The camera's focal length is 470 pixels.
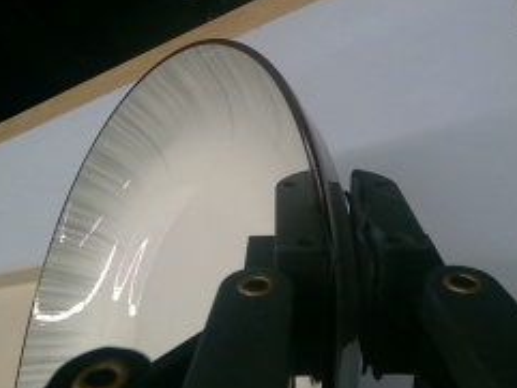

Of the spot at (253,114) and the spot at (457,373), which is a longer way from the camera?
the spot at (253,114)
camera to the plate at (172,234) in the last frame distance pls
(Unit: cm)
20.4 cm
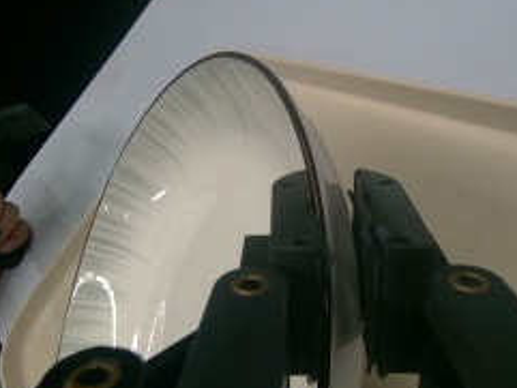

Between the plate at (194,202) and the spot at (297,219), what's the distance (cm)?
11.7 cm
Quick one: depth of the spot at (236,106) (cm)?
16.1 cm
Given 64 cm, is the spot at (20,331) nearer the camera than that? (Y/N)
Y
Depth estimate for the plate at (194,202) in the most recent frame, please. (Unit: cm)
19.4 cm
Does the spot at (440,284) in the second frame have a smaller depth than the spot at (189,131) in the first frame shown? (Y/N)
Y
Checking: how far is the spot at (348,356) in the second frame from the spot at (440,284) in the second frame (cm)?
2.1 cm
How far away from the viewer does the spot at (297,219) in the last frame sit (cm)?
8.1 cm
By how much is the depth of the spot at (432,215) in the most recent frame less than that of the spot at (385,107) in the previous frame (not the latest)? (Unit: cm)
7.8 cm
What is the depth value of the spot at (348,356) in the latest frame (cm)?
7.8 cm
